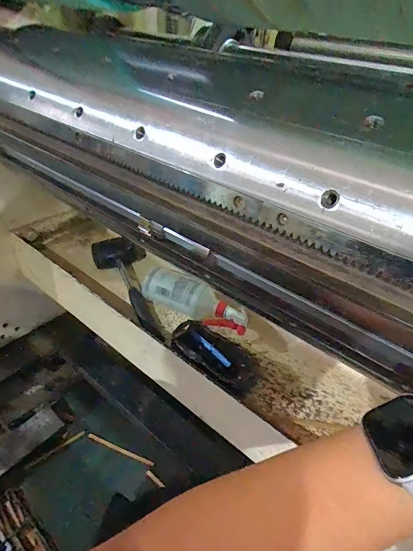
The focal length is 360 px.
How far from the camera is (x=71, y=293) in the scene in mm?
958

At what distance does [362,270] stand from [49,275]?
2.684 feet

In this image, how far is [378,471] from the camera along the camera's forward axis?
18.3 cm

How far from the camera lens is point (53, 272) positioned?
88.8 centimetres

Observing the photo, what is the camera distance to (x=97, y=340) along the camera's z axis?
97.1 centimetres

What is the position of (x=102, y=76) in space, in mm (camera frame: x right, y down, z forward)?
(-277, -528, 944)

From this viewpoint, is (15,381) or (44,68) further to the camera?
(15,381)

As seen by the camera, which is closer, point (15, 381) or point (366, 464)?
point (366, 464)

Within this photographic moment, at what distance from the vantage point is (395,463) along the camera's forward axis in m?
0.180

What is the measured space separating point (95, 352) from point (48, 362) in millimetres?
122

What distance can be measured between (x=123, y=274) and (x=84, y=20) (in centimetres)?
58.4

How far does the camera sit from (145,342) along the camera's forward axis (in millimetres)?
598

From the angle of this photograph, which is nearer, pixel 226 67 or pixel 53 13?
pixel 226 67

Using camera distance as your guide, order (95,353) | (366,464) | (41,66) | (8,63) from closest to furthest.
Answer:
(366,464)
(8,63)
(41,66)
(95,353)

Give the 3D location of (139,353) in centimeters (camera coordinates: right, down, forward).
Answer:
(-11.2, 13.1, 59.9)

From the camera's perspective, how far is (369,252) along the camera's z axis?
24.7cm

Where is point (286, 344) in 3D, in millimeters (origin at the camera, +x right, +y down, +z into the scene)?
(148, 127, 655)

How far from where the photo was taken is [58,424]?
2.923ft

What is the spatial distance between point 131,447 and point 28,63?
0.868m

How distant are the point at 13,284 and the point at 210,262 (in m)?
0.690

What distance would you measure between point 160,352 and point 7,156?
0.437 metres

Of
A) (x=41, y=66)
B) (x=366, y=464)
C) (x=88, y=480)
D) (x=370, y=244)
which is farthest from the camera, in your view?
(x=88, y=480)

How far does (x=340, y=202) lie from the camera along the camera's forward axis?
250mm
